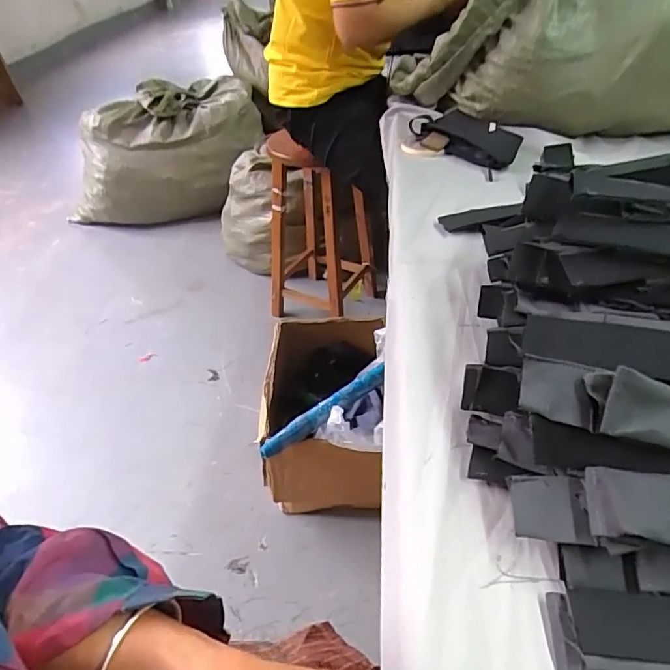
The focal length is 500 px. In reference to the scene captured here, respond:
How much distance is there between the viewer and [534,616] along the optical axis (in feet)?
1.06

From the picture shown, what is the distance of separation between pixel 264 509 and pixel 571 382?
0.94 m

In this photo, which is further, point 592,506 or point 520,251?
point 520,251

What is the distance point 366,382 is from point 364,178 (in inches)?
20.77

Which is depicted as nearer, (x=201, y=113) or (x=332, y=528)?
(x=332, y=528)

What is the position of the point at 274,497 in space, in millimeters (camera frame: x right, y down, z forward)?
(-132, 356, 1094)

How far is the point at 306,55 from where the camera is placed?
1170mm

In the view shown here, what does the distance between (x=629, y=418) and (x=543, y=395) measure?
5.4 cm

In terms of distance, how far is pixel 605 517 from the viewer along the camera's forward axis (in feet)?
1.06

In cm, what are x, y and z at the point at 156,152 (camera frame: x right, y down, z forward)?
(-79.8, -81.3, 222.8)

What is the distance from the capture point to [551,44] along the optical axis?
84.6cm

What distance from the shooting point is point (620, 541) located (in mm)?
317

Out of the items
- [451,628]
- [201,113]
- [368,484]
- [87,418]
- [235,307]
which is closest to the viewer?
[451,628]

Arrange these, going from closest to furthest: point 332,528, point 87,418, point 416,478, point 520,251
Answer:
point 416,478
point 520,251
point 332,528
point 87,418

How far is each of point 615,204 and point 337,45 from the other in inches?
37.48

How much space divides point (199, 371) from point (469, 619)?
4.413 feet

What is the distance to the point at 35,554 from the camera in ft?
0.85

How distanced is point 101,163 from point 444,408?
7.249ft

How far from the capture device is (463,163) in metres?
0.89

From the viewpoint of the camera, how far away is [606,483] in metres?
0.33

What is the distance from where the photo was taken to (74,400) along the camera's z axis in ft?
5.07

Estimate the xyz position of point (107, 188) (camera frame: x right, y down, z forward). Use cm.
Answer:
(-106.8, -68.8, 234.9)

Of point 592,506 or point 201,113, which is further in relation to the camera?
point 201,113
